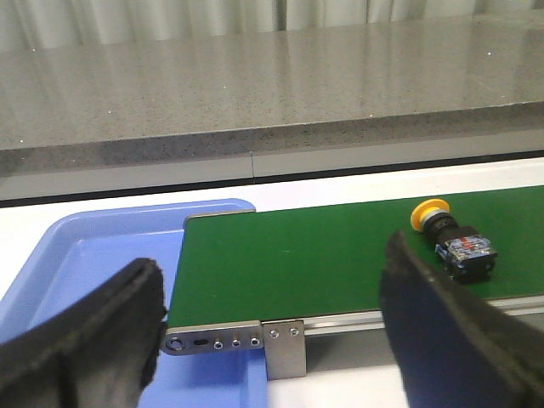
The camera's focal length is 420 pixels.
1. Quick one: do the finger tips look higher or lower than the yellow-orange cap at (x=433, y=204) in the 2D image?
Lower
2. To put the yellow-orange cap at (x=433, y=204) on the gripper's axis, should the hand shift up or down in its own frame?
Down
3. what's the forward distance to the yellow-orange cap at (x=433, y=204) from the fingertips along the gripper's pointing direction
27.5 cm
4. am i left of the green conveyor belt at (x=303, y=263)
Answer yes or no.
Yes
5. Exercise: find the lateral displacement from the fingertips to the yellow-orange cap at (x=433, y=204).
Right by 16.0 cm
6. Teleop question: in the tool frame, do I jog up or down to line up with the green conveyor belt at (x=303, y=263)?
Down
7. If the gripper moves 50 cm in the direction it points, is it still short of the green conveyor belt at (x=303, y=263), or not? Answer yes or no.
No
